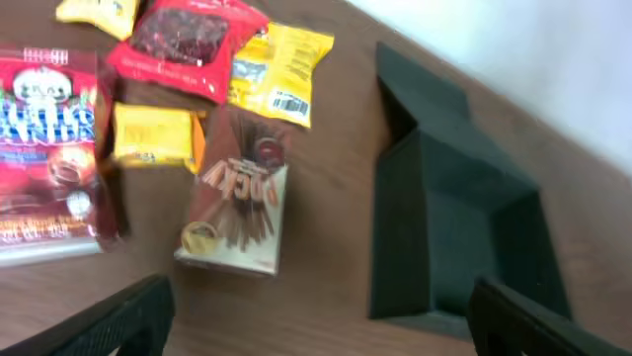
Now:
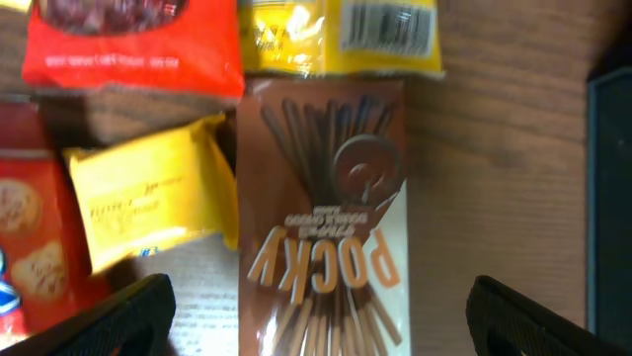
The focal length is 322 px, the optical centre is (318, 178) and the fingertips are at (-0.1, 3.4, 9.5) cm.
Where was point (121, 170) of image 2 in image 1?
[147, 116]
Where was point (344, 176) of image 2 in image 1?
[260, 151]
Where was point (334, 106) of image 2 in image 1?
[261, 124]
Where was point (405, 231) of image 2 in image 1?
[284, 184]
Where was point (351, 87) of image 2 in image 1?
[270, 120]
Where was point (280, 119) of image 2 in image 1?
[236, 120]
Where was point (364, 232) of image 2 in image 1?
[265, 177]
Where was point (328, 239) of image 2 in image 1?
[247, 174]
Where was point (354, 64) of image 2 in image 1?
[273, 113]
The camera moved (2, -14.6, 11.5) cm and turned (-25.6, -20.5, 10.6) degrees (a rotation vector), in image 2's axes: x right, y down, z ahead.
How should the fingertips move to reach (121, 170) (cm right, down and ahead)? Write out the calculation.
Match in image 1: (147, 116)
Lens distortion: small
Corrected for the turn = (147, 116) rotated by (25.6, 20.5, -10.6) degrees = (238, -13)
Parallax in y = -13 - 170 = -183 px
Pixels from centre = -13 - 178 = -191 px
Depth = (focal length * move down - pixels from centre * move ahead) / parallax = (322 * (-14.6) - (-191) * 11.5) / (-183) = (-4701.2 - (-2196.5)) / (-183) = -2504.7 / (-183) = 13.7 cm
Right of the camera = (x - centre x) * depth / focal length = (121 - 318) * 13.7 / 322 = -8.4 cm
Down from the camera = (y - centre y) * depth / focal length = (170 - 178) * 13.7 / 322 = -0.3 cm
Offset = (right, down, depth) - fingertips = (-8.4, -0.3, 13.7) - (-0.1, 3.4, 9.5) = (-8.3, -3.7, 4.2) cm
Between the fingers? no
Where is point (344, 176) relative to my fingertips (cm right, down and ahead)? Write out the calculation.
Match in image 1: (260, 151)
Lens distortion: small
Corrected for the turn = (260, 151) rotated by (25.6, 20.5, -10.6) degrees = (358, -9)
Parallax in y = -9 - 176 = -185 px
Pixels from centre = -9 - 178 = -187 px
Depth = (focal length * move down - pixels from centre * move ahead) / parallax = (322 * (-14.6) - (-187) * 11.5) / (-185) = (-4701.2 - (-2150.5)) / (-185) = -2550.7 / (-185) = 13.8 cm
Right of the camera = (x - centre x) * depth / focal length = (344 - 318) * 13.8 / 322 = 1.1 cm
Down from the camera = (y - centre y) * depth / focal length = (176 - 178) * 13.8 / 322 = -0.1 cm
Offset = (right, down, depth) - fingertips = (1.1, -0.1, 13.8) - (-0.1, 3.4, 9.5) = (1.2, -3.5, 4.3) cm
Between the fingers? no
